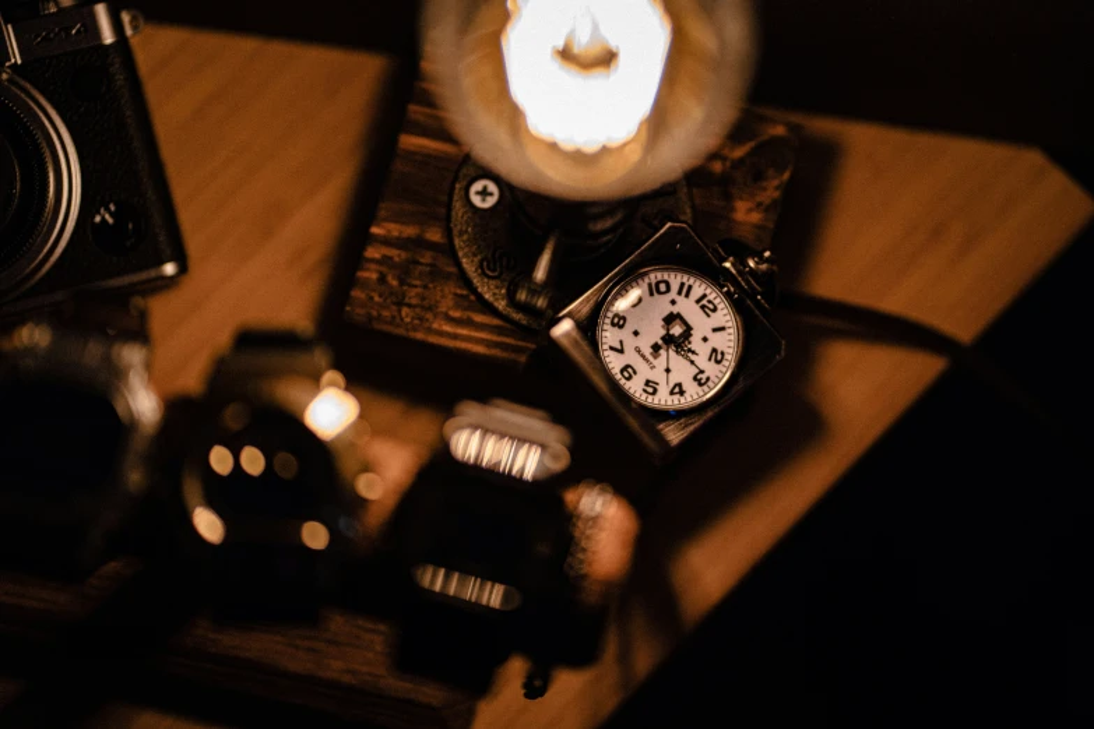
more distant of the spot at pixel (809, 266) / the square pocket watch at (672, 333): The spot at pixel (809, 266).
the black wristwatch at (271, 474)–the white watch dial at (669, 338) distance: 90mm.
spatial distance the spot at pixel (809, 266) to the square pocket watch at (672, 333): 62mm.
Distance (the spot at pixel (94, 442), the spot at pixel (35, 50)): 90mm.
the white watch dial depth estimate: 271mm.
depth reading for the black wristwatch at (271, 474): 245mm.
front-most of the spot at pixel (669, 123), the spot at pixel (94, 442): The spot at pixel (94, 442).
